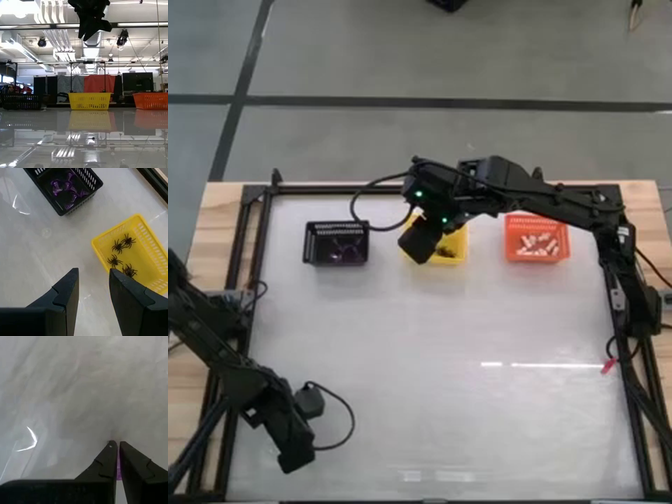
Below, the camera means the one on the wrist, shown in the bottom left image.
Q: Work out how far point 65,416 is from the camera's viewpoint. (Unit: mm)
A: 95 millimeters
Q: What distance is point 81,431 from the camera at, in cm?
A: 10.1 centimeters
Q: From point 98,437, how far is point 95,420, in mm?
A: 14 millimeters
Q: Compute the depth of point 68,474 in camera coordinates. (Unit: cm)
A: 11.5 centimeters
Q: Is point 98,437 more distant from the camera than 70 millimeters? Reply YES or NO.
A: YES
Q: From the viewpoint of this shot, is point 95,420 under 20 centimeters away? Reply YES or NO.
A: YES
